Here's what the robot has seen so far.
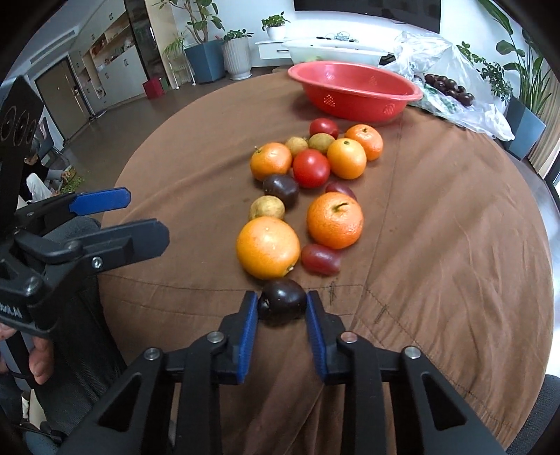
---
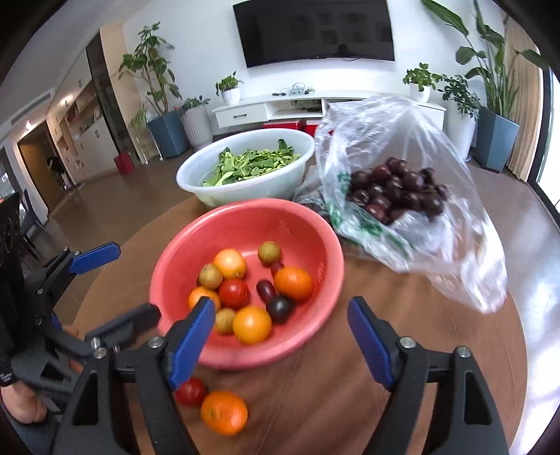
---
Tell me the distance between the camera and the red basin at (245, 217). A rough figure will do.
27 cm.
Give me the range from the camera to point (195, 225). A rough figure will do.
25 cm.
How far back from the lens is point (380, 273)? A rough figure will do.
23 cm.
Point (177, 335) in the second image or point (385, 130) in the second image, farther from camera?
Point (385, 130) in the second image.
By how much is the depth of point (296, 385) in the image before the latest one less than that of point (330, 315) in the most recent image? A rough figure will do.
10 cm.
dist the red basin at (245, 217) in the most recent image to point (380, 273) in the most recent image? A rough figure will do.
18 cm.
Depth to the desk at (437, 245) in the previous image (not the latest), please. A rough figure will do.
14 cm.
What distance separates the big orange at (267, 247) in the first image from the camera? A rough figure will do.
12 cm.
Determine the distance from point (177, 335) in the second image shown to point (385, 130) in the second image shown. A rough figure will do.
30 cm.
